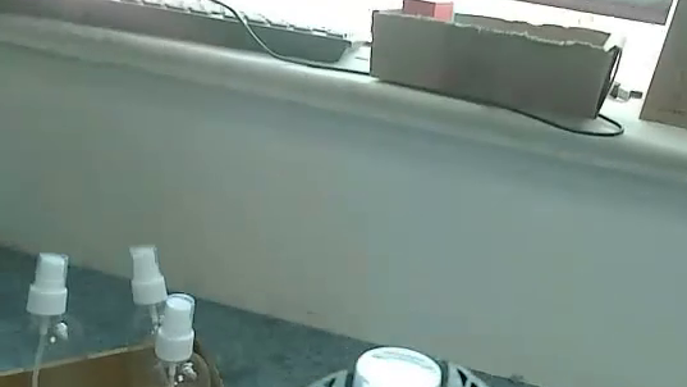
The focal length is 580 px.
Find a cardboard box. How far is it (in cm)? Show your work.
Pixel: (525, 67)
Endpoints: (373, 48), (613, 76)
Span in pixels = √((613 − 373)² + (76 − 48)²) = 242 px
Real span ≈ 17.7 cm
Depth = focal length × real span ÷ span in pixels = 580 × 17.7 ÷ 242 = 42.4 cm
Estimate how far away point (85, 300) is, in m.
0.60
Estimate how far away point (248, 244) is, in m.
0.58
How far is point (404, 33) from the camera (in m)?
0.43
